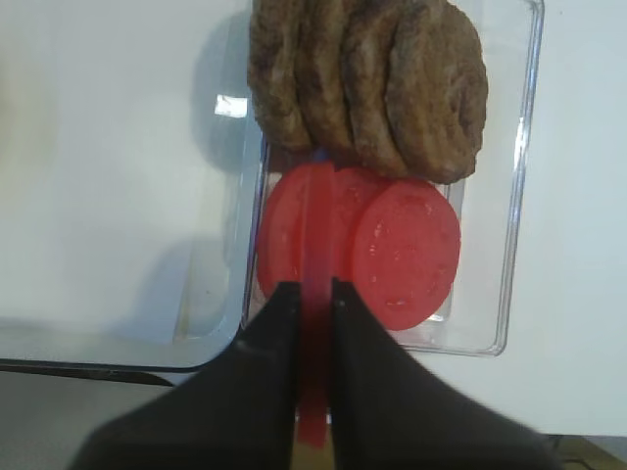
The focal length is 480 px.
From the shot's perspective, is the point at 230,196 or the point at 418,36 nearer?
the point at 418,36

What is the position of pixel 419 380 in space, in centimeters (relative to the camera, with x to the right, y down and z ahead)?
(1.6, 2.4, 7.3)

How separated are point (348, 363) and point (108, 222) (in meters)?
0.21

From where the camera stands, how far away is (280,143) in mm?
214

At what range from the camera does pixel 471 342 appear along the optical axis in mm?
295

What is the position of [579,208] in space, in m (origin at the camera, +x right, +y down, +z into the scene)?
(0.168, -0.008, 0.308)

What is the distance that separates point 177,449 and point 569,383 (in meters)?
0.32

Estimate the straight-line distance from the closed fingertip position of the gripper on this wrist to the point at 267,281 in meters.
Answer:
0.10

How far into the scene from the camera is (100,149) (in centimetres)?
25.1

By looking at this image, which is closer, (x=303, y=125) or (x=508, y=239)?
(x=303, y=125)

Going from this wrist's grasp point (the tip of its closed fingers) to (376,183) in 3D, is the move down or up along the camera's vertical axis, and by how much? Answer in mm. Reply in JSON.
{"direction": "up", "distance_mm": 52}

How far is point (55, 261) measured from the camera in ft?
0.81

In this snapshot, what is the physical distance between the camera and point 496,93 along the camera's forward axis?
0.30 meters

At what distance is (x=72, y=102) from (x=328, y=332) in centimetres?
21.1

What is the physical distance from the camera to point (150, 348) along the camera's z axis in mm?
251

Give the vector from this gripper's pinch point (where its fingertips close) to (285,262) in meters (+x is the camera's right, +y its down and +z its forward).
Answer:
(-0.014, -0.014, 0.094)

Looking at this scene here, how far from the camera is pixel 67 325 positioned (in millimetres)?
249

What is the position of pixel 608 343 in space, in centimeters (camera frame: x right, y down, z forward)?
(19.0, 8.0, 31.4)

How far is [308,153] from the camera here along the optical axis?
0.24m

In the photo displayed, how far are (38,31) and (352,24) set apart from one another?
0.526ft

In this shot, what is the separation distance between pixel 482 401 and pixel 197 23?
0.28 metres

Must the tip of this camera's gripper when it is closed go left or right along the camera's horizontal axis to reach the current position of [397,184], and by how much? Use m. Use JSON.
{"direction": "right", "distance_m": 0.043}

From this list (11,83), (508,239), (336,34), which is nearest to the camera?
(336,34)

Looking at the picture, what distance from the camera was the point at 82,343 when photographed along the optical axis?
0.811ft

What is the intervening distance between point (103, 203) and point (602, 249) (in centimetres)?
30.3

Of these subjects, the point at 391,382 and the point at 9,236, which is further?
the point at 9,236

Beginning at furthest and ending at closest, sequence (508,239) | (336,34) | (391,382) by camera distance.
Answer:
1. (508,239)
2. (336,34)
3. (391,382)
